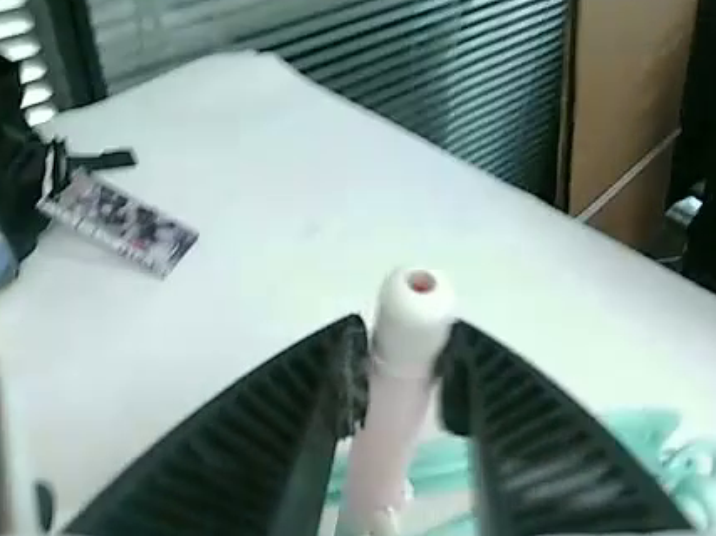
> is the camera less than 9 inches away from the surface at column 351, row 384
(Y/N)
Y
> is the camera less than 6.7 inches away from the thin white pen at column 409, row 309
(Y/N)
Y
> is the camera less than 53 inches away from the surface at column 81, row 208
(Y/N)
Y
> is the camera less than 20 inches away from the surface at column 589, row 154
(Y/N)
N
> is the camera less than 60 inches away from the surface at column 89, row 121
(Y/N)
Y
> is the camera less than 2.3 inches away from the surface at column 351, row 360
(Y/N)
N
